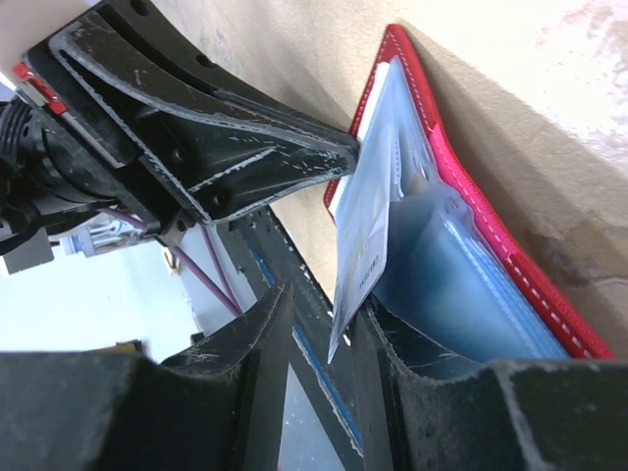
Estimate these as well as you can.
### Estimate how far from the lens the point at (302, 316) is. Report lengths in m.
0.295

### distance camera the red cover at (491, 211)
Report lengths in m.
0.108

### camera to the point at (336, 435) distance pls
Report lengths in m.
0.290

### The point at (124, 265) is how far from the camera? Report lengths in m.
2.736

